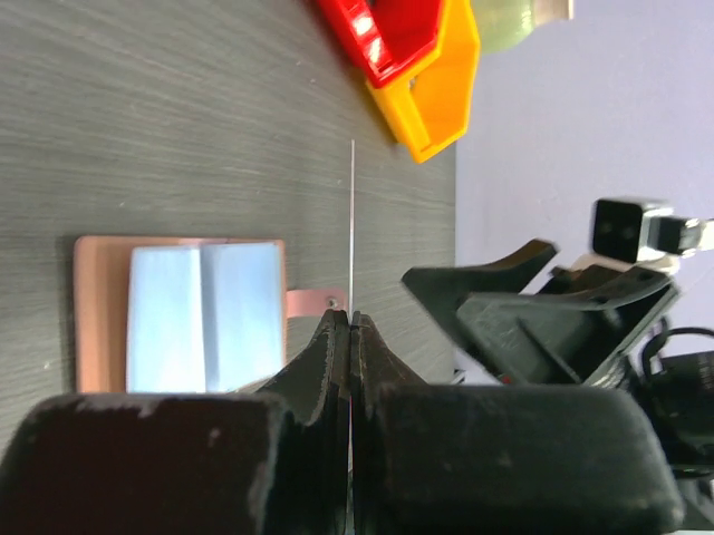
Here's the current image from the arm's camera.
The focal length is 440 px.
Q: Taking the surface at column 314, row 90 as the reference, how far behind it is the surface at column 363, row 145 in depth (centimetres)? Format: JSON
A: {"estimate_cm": 7.6}
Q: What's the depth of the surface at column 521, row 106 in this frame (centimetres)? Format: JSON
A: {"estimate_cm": 70.8}
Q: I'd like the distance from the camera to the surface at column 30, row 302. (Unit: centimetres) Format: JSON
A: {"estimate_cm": 19.1}
